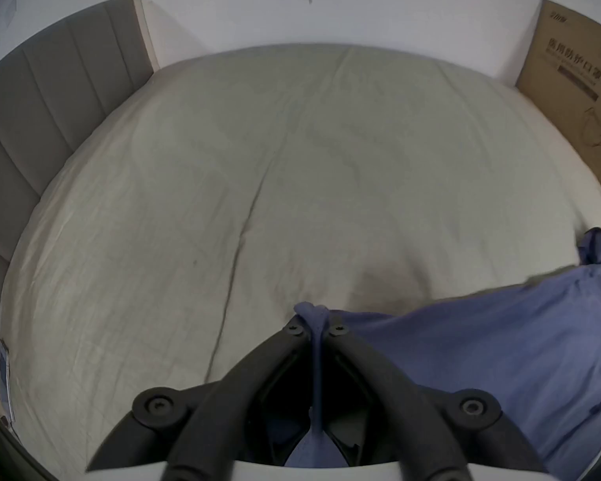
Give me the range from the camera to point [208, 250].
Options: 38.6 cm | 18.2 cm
18.2 cm
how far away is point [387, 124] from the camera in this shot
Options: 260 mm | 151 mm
260 mm
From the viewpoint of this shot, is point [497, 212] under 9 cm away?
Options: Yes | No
No
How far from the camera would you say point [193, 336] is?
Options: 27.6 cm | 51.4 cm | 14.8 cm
14.8 cm
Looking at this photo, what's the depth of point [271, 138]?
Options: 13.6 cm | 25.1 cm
25.1 cm
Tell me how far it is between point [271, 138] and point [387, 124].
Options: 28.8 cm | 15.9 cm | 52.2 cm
15.9 cm
